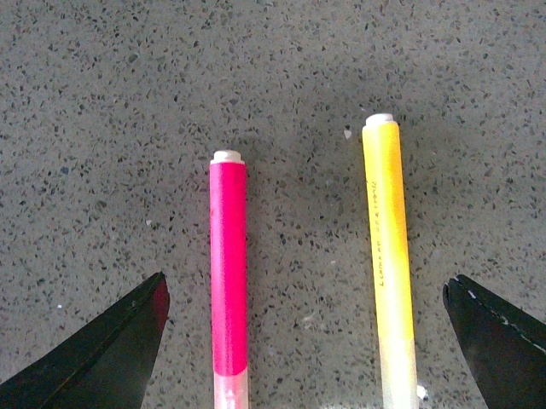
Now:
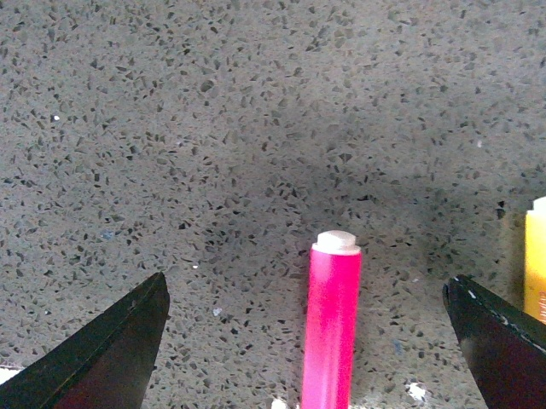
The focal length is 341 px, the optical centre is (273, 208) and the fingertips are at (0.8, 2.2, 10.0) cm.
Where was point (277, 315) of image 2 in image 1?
[192, 220]
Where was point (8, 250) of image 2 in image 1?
out of view
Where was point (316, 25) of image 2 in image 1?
[207, 11]
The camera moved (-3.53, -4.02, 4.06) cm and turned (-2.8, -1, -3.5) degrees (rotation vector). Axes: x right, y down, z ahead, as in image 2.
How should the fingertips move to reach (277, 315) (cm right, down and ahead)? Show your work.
In image 1: (192, 220)
Lens distortion: small
Corrected for the turn = (192, 220) rotated by (2.8, 1, 3.5) degrees = (198, 199)
Parallax in y = 199 - 315 = -116 px
Pixels from centre = 199 - 208 = -9 px
Depth = (focal length * move down - pixels from centre * move ahead) / parallax = (341 * (-4.02) - (-9) * 4.06) / (-116) = (-1370.82 - (-36.54)) / (-116) = -1334.28 / (-116) = 11.5 cm
Right of the camera = (x - centre x) * depth / focal length = (277 - 273) * 11.5 / 341 = 0.1 cm
Down from the camera = (y - centre y) * depth / focal length = (315 - 208) * 11.5 / 341 = 3.6 cm
Offset = (right, down, depth) - fingertips = (0.1, 3.6, 11.5) - (0.8, 2.2, 10.0) = (-0.7, 1.4, 1.5) cm
Between the fingers? no
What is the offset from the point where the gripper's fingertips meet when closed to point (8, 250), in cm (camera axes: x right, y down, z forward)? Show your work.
In image 1: out of view, so can't triangulate
Depth ~ 12.0 cm
Right of the camera = (x - centre x) * depth / focal length = (8 - 273) * 12.0 / 341 = -9.3 cm
Down from the camera = (y - centre y) * depth / focal length = (250 - 208) * 12.0 / 341 = 1.5 cm
Offset = (right, down, depth) - fingertips = (-9.3, 1.5, 12.0) - (0.8, 2.2, 10.0) = (-10.1, -0.7, 2.0) cm
Between the fingers? no
